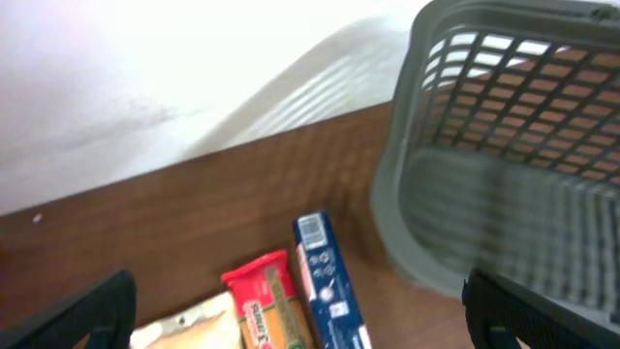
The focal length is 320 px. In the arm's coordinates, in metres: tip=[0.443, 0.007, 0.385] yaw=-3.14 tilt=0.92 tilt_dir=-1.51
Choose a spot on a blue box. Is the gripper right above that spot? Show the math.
Blue box: pixel (327, 286)
Where the gripper would land: (329, 321)
Offset right in the image ≈ -0.002 m
Offset up in the image ≈ 0.041 m
Image right, in the arm's axes = (cos(yaw), sin(yaw)) = (cos(-3.14), sin(-3.14)) = (-1.000, -0.002)
Image up, in the arm's axes = (-sin(yaw), cos(yaw)) = (0.002, -1.000)
Move = offset right × image right + offset up × image up = -0.002 × (-1.000, -0.002) + 0.041 × (0.002, -1.000) = (0.002, -0.041) m
New position = tip + move = (0.443, 0.007) + (0.002, -0.041) = (0.445, -0.034) m
Distance to move = √(0.002² + (-0.041)²) = 0.041 m
Lined up (within 0.02 m)? 0.041 ≥ 0.02, so no
